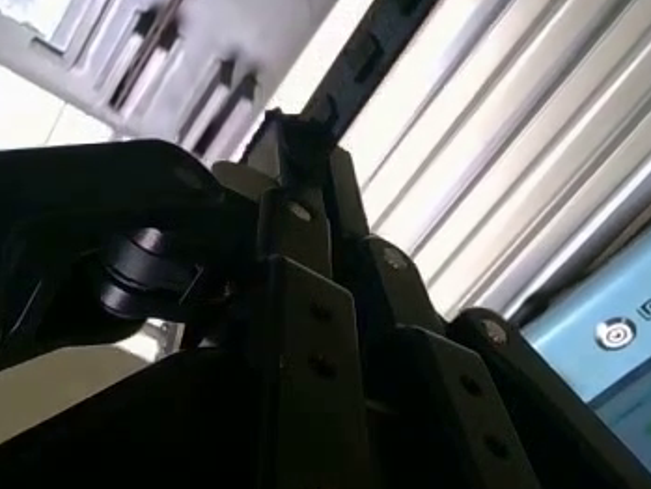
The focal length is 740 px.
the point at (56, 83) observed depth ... 28.2 cm
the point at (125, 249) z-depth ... 10.1 cm
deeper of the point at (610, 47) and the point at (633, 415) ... the point at (633, 415)
